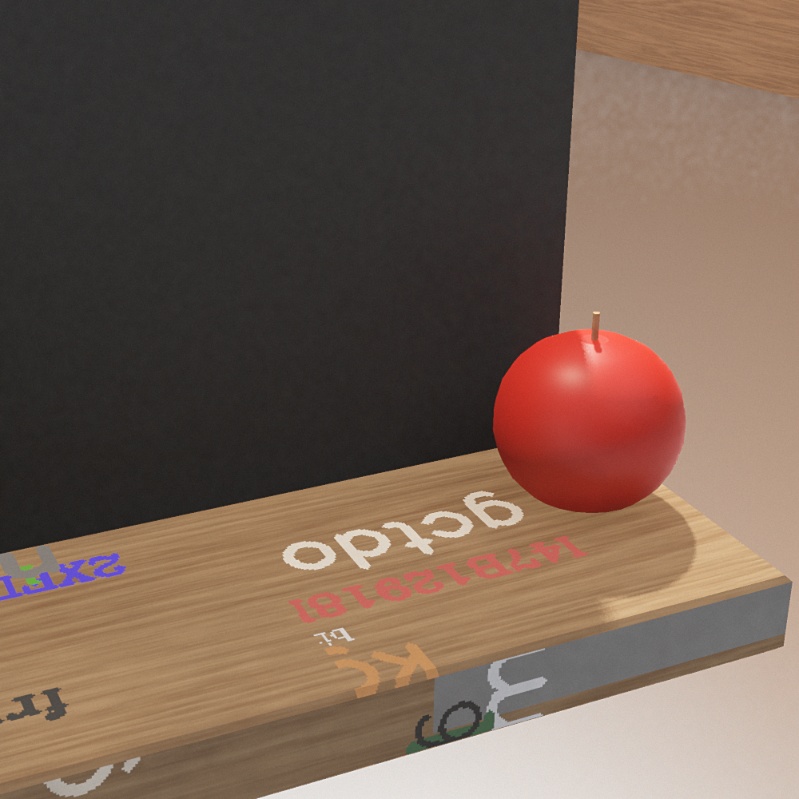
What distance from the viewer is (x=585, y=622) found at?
49.4 centimetres

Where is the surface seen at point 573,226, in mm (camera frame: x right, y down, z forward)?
(320, -318, 2824)

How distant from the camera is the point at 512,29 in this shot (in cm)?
54.0

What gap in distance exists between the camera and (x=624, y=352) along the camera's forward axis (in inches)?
21.19

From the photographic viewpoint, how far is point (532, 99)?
1.820ft

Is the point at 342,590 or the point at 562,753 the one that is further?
the point at 562,753

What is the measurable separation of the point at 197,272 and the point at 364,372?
7.9 centimetres

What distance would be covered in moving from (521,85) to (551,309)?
0.298 feet

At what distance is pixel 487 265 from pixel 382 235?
4.7 cm

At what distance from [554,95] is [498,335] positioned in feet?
0.304

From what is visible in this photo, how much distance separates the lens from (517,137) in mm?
558

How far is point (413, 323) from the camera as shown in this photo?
1.866ft

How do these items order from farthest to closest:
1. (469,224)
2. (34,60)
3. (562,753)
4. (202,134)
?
1. (562,753)
2. (469,224)
3. (202,134)
4. (34,60)

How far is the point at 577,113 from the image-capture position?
3.604m

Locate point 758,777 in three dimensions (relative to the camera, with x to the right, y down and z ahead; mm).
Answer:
(323, 340, 1380)

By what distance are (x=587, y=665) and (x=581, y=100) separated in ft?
10.981

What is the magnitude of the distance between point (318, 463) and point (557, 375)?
10.0 cm

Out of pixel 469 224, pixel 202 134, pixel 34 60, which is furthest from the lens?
pixel 469 224

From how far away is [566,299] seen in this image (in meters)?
2.479

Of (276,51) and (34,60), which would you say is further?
(276,51)

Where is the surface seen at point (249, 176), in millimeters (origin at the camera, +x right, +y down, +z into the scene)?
(-50, -75, 517)

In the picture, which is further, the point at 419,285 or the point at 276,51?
the point at 419,285

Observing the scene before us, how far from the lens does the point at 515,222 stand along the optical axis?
0.572m
